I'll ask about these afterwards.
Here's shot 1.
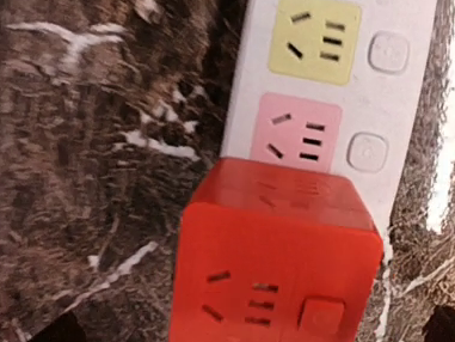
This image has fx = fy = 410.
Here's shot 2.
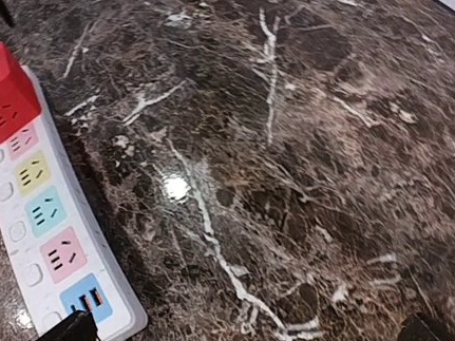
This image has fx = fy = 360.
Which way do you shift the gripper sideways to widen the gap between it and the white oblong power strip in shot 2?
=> right
